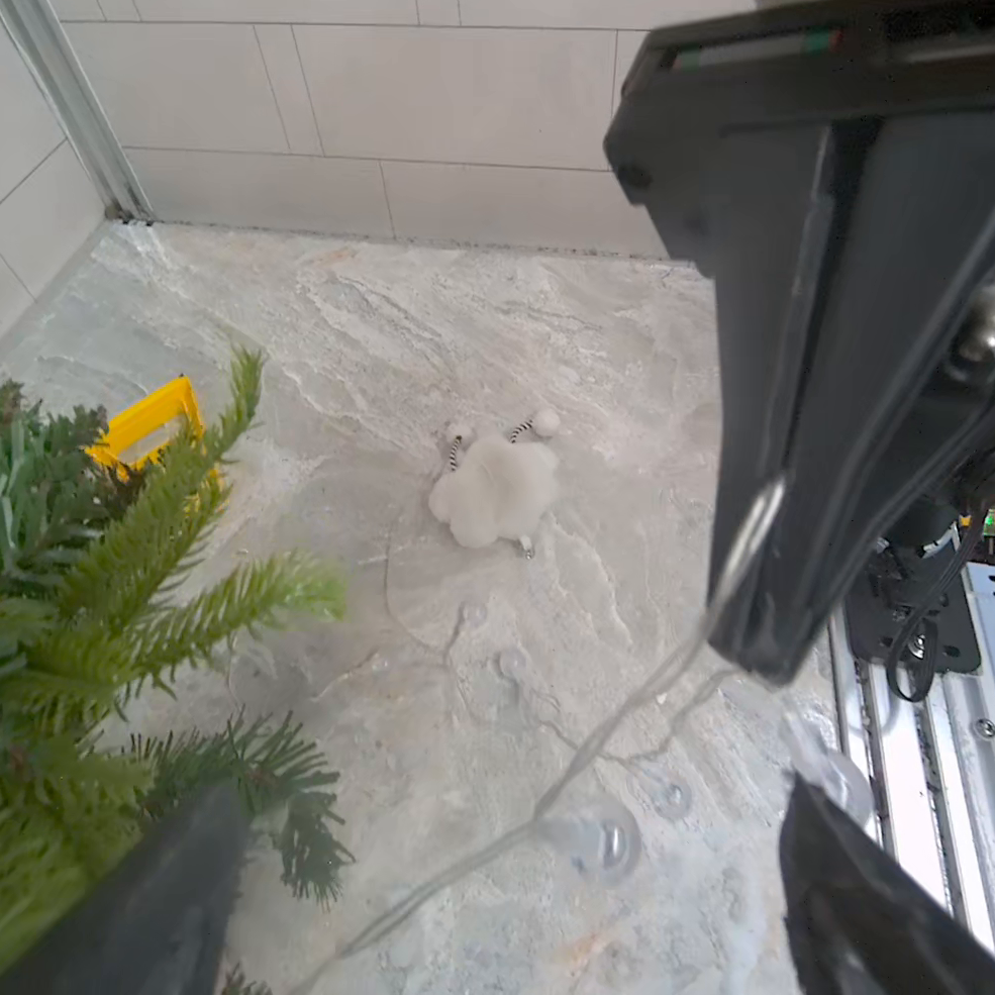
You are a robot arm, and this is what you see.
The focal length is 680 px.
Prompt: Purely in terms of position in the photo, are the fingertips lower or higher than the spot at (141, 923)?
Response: Higher.

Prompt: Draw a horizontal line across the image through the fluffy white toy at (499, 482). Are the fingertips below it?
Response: Yes.

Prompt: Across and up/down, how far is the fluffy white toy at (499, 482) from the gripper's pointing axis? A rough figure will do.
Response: 0.01 m to the left and 0.17 m down.

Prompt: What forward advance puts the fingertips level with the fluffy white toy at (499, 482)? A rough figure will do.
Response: Approx. 0.36 m.

